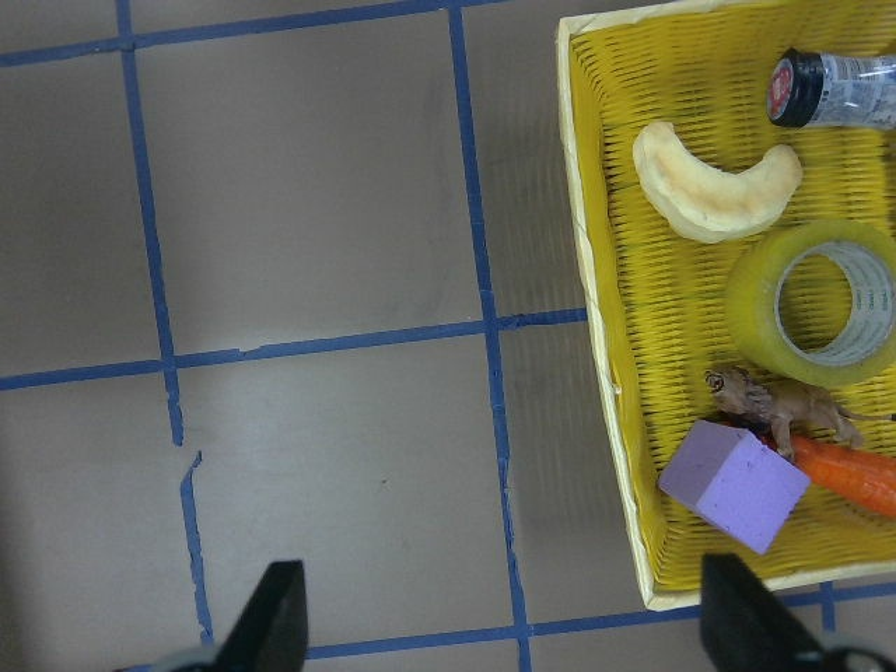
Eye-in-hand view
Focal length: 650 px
Question: With 17 inches more along my pointing direction, would I still be short of the roll at (860, 353)? Answer yes or no.
Answer: No

Question: In gripper terms, how much left/right and up/down until the tool tip points at the roll at (860, 353), in inches? Reply in plain English.
Answer: Relative to where the gripper currently aims, the roll at (860, 353) lies 10.4 inches right and 0.7 inches up.

